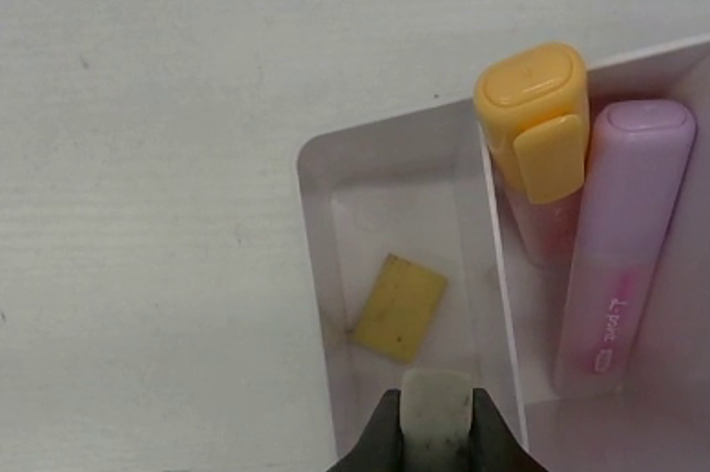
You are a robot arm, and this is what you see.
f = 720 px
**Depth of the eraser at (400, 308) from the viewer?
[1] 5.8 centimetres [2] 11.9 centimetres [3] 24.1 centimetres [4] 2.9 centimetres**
3

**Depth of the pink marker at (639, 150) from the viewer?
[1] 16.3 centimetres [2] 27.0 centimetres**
1

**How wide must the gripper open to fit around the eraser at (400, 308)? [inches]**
0.9 inches.

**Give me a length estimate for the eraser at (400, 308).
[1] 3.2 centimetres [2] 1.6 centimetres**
1

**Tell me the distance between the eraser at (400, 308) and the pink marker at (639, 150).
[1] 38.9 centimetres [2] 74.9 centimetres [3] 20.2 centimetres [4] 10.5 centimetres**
4

